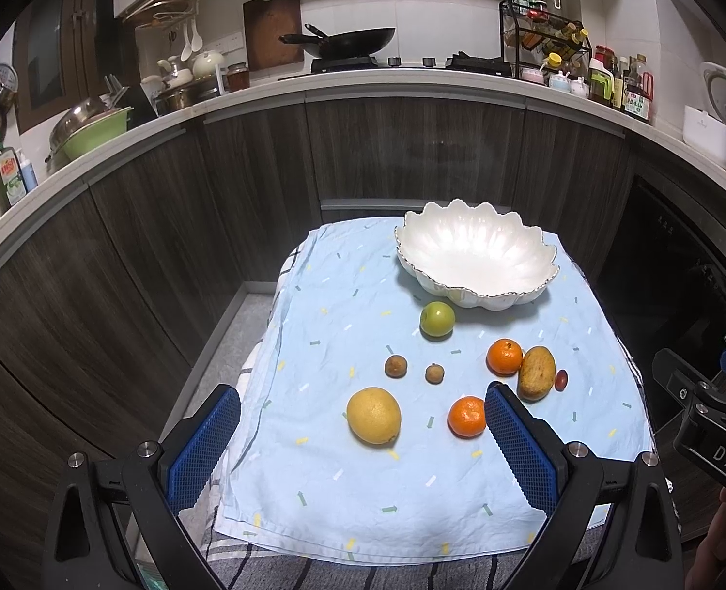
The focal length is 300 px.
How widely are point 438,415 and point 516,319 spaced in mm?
204

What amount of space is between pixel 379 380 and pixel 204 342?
80.0 cm

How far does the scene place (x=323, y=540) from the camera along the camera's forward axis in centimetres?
21.3

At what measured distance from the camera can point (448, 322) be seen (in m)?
0.38

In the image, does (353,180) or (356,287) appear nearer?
(356,287)

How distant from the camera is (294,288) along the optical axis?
0.48 metres

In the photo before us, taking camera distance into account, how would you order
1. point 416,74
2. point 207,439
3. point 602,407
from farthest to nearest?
point 416,74 → point 602,407 → point 207,439

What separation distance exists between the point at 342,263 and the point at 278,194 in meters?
0.49

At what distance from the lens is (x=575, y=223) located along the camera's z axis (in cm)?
76.3

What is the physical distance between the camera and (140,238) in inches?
23.63

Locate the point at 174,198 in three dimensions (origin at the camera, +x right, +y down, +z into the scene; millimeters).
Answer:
(-546, -282, 707)

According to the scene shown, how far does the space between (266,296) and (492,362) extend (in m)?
1.01

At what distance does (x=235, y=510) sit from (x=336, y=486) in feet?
0.37

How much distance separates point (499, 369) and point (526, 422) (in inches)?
11.41

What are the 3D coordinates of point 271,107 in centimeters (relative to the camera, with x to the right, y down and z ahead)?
(-25.3, -52.3, 68.2)

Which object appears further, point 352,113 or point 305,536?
point 352,113

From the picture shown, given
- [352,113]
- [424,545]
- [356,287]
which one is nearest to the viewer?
[424,545]

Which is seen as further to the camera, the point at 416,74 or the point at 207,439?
the point at 416,74

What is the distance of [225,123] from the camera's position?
2.359 ft

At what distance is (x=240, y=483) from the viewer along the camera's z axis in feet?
0.83

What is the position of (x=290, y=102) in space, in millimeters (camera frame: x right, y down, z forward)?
(-196, -523, 670)

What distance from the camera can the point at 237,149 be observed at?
0.78 meters

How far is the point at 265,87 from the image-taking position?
2.050 feet
